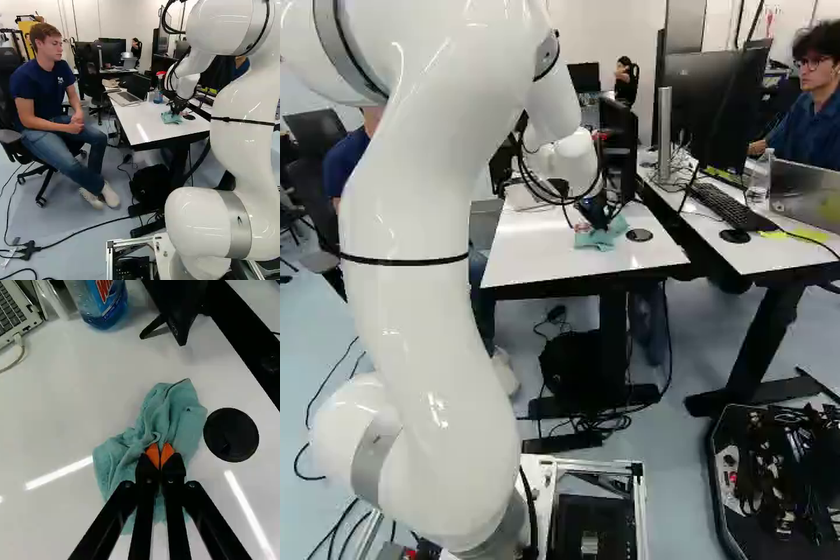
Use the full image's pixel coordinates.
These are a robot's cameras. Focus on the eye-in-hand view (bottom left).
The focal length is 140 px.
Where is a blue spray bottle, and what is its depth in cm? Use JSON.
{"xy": [99, 300], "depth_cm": 23.2}
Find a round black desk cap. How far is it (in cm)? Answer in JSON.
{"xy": [230, 435], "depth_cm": 22.8}
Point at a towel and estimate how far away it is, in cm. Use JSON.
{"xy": [174, 413], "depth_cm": 22.0}
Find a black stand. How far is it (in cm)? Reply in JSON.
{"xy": [180, 302], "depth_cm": 17.6}
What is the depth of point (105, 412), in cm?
24.1
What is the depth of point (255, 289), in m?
0.306
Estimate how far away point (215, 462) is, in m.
0.220
